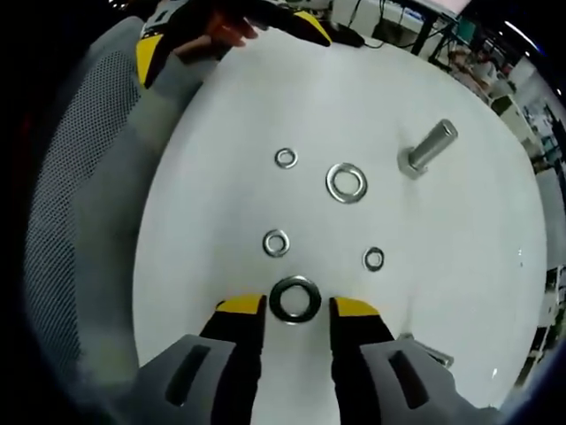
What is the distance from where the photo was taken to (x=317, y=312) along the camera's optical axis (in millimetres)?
121

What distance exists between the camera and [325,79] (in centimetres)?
18.2

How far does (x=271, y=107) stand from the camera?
165 mm

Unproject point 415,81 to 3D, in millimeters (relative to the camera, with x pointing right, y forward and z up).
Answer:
(213, 202, 229)

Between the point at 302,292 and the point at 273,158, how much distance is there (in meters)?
0.11

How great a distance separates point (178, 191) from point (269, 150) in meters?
0.09

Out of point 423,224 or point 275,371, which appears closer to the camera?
point 275,371

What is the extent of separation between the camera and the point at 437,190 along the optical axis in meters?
0.15

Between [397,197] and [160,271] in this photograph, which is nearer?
[160,271]

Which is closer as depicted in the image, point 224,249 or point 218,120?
point 224,249

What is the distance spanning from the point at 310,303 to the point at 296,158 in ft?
0.37

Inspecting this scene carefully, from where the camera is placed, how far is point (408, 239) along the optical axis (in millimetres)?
135

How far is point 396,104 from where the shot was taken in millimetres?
177

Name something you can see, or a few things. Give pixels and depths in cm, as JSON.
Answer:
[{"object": "large washer", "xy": [275, 299], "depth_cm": 12.2}]

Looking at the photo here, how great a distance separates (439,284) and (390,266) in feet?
0.21

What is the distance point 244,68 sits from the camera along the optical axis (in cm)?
18.6

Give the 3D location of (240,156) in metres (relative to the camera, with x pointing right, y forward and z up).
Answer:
(-0.041, 0.149, 0.051)

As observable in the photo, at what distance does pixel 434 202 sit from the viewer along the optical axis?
0.14 m
